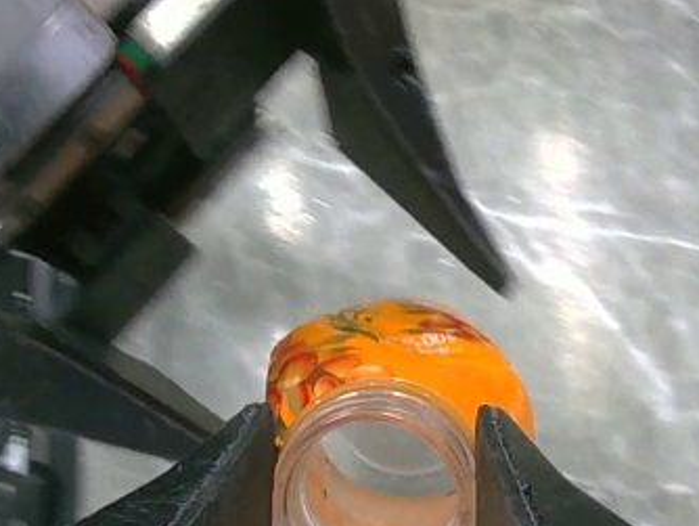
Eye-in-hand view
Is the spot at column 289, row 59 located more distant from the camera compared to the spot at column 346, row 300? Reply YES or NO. NO
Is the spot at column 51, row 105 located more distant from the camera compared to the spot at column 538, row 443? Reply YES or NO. NO
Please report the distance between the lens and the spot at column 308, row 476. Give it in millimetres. about 164 mm
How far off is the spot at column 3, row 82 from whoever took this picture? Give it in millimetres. about 161 mm
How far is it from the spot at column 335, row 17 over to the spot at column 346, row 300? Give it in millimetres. about 270 mm
